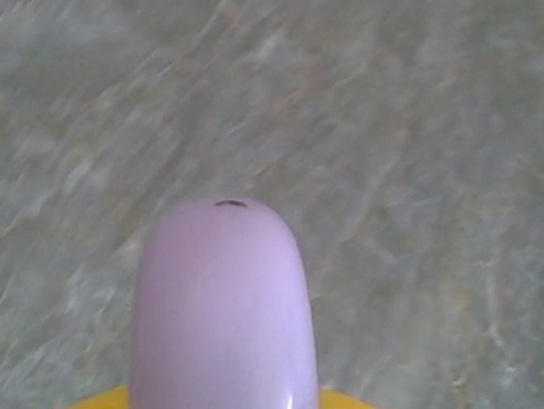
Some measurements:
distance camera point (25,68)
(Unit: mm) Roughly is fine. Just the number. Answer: 242
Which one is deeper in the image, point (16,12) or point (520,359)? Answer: point (520,359)
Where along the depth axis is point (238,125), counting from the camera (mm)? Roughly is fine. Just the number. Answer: 295
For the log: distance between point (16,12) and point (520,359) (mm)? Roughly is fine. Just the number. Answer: 304
